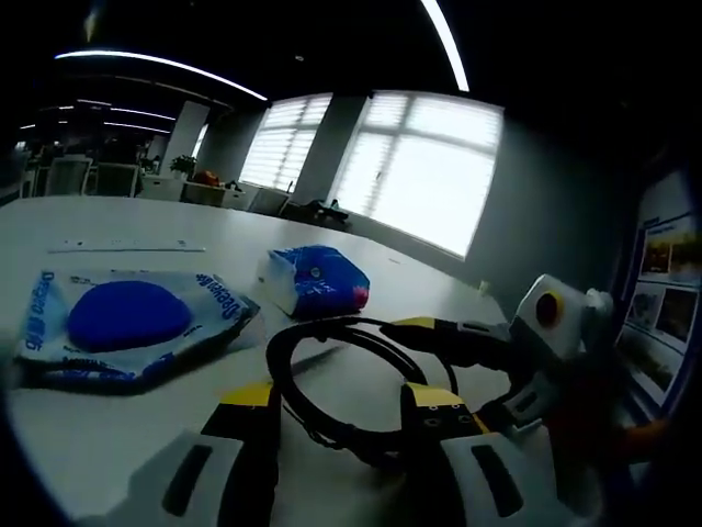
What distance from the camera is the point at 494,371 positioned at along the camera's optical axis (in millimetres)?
289

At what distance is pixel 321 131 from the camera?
2.909 meters

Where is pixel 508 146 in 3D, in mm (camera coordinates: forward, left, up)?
(1621, -1594, 1305)

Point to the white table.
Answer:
(132, 235)

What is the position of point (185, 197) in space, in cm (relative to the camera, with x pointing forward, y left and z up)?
(254.0, 227.7, 113.4)

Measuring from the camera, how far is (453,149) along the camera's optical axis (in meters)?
1.974

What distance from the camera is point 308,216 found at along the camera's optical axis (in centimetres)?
240.3

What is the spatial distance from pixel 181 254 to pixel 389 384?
34.4 centimetres

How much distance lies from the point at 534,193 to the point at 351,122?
2.395 metres

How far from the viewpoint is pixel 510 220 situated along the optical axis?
1.694 metres

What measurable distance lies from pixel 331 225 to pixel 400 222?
72.5 centimetres

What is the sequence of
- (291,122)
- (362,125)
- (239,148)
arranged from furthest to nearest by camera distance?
(239,148) → (291,122) → (362,125)

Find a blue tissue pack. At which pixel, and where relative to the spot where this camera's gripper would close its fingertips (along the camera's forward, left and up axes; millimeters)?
[321, 280], offset (173, 31, 47)

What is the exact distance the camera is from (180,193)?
2388mm

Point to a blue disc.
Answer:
(123, 324)

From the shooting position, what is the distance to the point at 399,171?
7.655ft

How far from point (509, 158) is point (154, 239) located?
101.45 inches

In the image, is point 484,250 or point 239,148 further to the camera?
point 239,148

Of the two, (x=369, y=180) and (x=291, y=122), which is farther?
(x=291, y=122)

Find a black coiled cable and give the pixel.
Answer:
(330, 368)

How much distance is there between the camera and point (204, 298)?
18.3cm
